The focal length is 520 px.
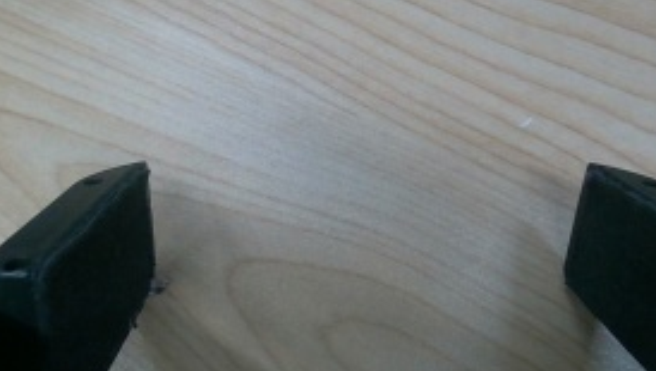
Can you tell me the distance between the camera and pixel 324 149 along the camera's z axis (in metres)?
0.117

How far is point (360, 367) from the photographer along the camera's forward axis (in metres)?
0.098

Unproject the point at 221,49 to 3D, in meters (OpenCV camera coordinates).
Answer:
(-0.027, -0.034, 0.128)

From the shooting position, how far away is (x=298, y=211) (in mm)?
110

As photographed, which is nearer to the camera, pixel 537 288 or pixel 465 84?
pixel 537 288

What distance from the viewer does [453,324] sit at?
0.332 feet

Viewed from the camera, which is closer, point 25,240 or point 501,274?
point 25,240

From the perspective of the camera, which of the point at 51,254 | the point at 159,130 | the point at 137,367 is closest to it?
the point at 51,254

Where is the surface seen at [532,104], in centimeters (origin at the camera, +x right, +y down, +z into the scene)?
(4.7, -1.9, 12.2)

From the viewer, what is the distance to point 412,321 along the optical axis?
0.101m

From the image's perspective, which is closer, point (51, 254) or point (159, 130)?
point (51, 254)

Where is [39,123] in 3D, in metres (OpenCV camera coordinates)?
(-0.068, -0.015, 0.119)

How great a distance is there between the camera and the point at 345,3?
135mm

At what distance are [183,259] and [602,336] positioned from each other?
0.271 ft

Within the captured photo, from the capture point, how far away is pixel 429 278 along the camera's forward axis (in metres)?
0.105

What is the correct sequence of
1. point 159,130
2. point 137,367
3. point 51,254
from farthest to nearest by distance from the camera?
point 159,130
point 137,367
point 51,254

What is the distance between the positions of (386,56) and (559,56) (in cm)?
4.2

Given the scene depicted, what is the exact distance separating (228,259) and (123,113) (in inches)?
1.75

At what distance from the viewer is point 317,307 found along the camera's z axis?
10.2 centimetres

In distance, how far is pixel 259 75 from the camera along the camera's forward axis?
125 mm

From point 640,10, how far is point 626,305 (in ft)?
0.299

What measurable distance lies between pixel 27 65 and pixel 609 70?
0.468ft

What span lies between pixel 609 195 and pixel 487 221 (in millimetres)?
30
